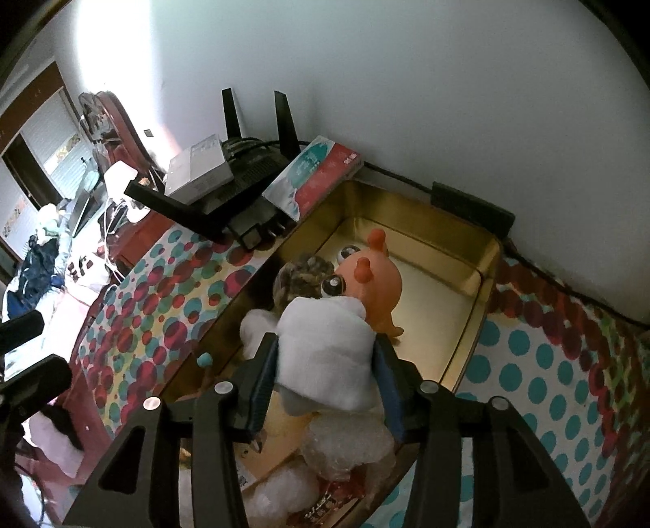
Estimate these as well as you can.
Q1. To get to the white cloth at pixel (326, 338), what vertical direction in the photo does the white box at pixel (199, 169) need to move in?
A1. down

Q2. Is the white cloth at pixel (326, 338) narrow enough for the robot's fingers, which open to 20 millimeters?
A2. no

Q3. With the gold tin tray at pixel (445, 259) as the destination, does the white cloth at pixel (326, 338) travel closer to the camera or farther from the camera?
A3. farther

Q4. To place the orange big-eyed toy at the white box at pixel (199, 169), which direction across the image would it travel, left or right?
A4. left

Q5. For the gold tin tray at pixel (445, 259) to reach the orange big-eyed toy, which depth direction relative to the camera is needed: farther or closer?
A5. closer

